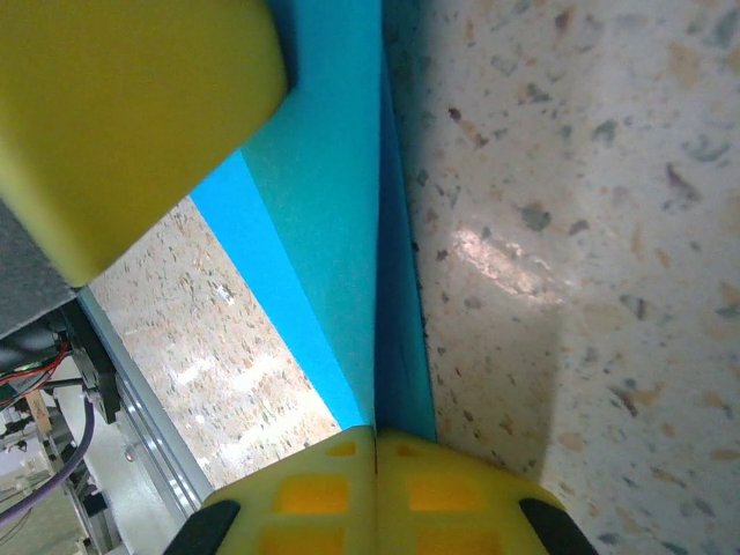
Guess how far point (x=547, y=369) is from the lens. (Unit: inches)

2.4 in

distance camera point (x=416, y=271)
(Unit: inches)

2.9 in

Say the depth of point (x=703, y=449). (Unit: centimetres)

4.9 cm

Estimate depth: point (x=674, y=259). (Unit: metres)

0.046 m

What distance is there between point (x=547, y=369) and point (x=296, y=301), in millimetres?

56 mm

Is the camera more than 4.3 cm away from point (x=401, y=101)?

yes

